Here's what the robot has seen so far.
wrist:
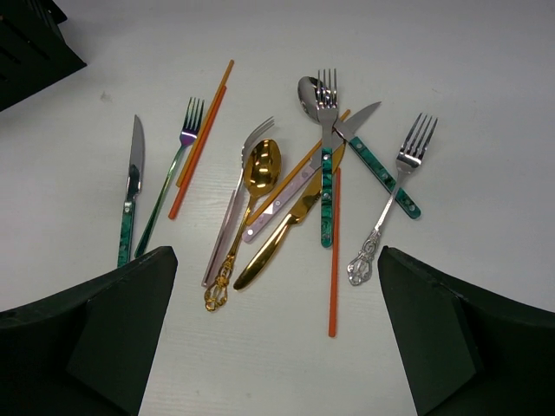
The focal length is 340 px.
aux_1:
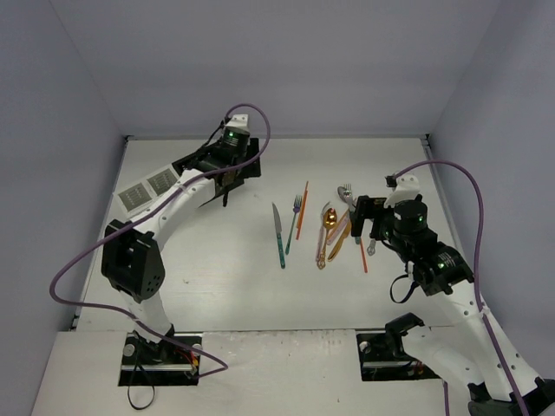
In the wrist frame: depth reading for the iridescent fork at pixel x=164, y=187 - 41.6 centimetres
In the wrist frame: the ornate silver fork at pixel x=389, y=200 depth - 37.4 centimetres
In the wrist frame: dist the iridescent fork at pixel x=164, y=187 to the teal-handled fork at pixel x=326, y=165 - 19.6 centimetres
